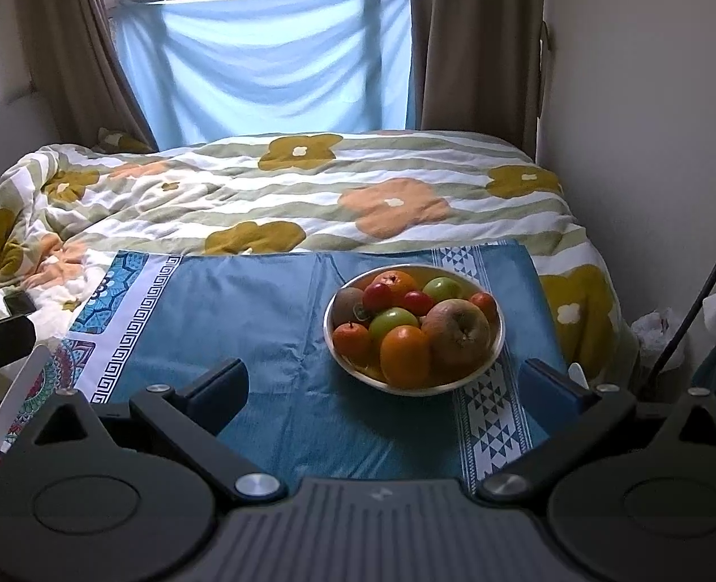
Of the spot at 284,457 and the spot at 596,168, which is a longer way from the camera?
Answer: The spot at 596,168.
Of the spot at 219,389 and the spot at 431,172, which is a longer way from the camera?
Answer: The spot at 431,172.
Of the spot at 198,215 and the spot at 49,326, which is a longer way from the camera?
Answer: The spot at 198,215.
So how far away from us is the spot at 224,119 in this picture?
Answer: Around 1694 millimetres.
Can you estimate how far the spot at 284,457 is from the spot at 219,389?
Answer: Around 299 millimetres.
what is distance between the spot at 431,172 and the spot at 596,168
Answer: Around 519 millimetres.
